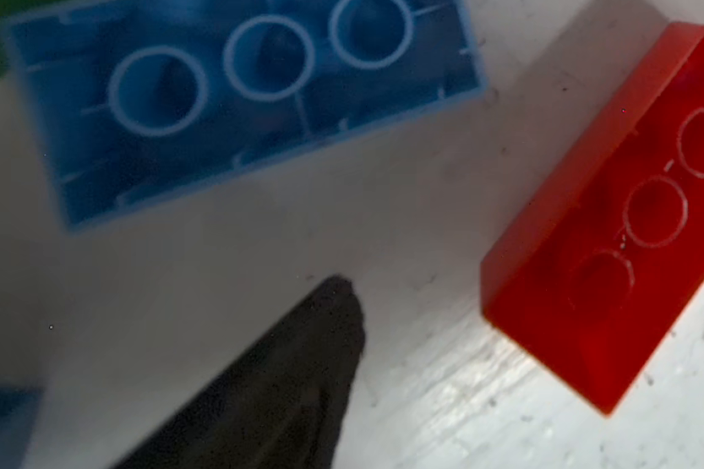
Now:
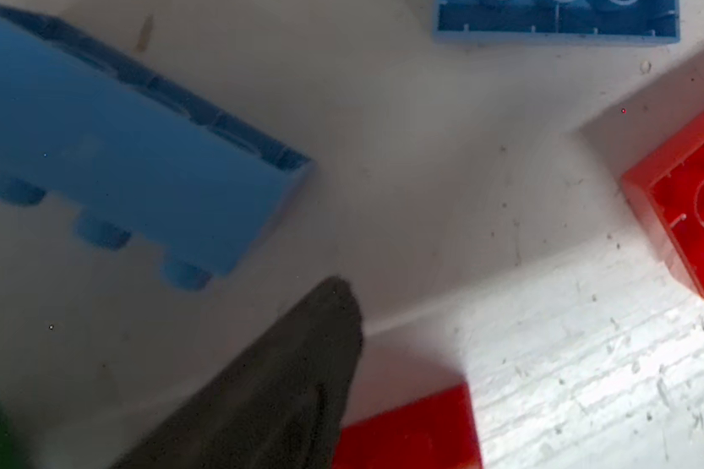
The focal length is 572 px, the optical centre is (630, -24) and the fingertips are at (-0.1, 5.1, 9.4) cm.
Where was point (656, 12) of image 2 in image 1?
[448, 54]
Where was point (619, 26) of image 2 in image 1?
[387, 94]
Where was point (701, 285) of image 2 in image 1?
[603, 403]
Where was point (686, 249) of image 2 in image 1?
[571, 365]
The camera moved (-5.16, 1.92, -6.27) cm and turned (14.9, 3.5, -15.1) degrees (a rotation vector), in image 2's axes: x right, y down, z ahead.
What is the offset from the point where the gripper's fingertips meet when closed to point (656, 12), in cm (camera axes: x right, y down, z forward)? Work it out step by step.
In image 1: (448, 54)
Lens distortion: small
With the camera's turn undone = (448, 54) rotated by (-14.9, -3.5, 15.1) degrees = (360, 155)
Disparity in x = 360 − 656 = -296 px
Pixels from centre = 360 − 630 = -270 px
Depth = (focal length × move right − pixels from centre × move ahead) ÷ disparity = (572 × (-5.16) − (-270) × (-6.27)) ÷ (-296) = (-2951.52 − 1692.9) ÷ (-296) = -4644.42 ÷ (-296) = 15.7 cm
Right of the camera = (x − centre x) × depth ÷ focal length = (656 − 630) × 15.7 ÷ 572 = 0.7 cm
Down from the camera = (y − centre y) × depth ÷ focal length = (12 − (-24)) × 15.7 ÷ 572 = 1.0 cm
From the fingertips = (right, down, depth) − fingertips = (0.7, 1.0, 15.7) − (-0.1, 5.1, 9.4) = (0.8, -4.1, 6.3) cm
Is that point where the fingertips would close? no
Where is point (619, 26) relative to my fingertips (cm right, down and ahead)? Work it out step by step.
In image 1: (387, 94)
Lens distortion: small
With the camera's turn undone = (387, 94) rotated by (-14.9, -3.5, 15.1) degrees = (278, 183)
Disparity in x = 278 − 619 = -341 px
Pixels from centre = 278 − 630 = -352 px
Depth = (focal length × move right − pixels from centre × move ahead) ÷ disparity = (572 × (-5.16) − (-352) × (-6.27)) ÷ (-341) = (-2951.52 − 2207.04) ÷ (-341) = -5158.56 ÷ (-341) = 15.1 cm
Right of the camera = (x − centre x) × depth ÷ focal length = (619 − 630) × 15.1 ÷ 572 = -0.3 cm
Down from the camera = (y − centre y) × depth ÷ focal length = (26 − (-24)) × 15.1 ÷ 572 = 1.3 cm
From the fingertips = (right, down, depth) − fingertips = (-0.3, 1.3, 15.1) − (-0.1, 5.1, 9.4) = (-0.2, -3.8, 5.7) cm
Is that point where the fingertips would close? no
